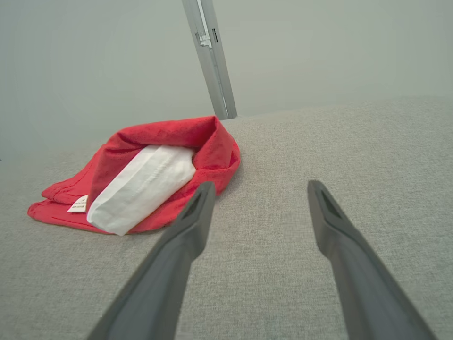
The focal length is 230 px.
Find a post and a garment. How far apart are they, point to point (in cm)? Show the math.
Post: pixel (210, 57), depth ≈ 64.2 cm
Garment: pixel (163, 135), depth ≈ 21.7 cm
Gap across the image ≈ 28.2 cm
Depth gap = 64.2 - 21.7 = 42.5 cm
Total distance = √(gap across the image² + depth gap²) = √(28.2² + 42.5²) = 51.0 cm
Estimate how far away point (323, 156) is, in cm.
28.4
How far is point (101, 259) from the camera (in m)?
0.218
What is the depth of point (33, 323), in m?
0.178
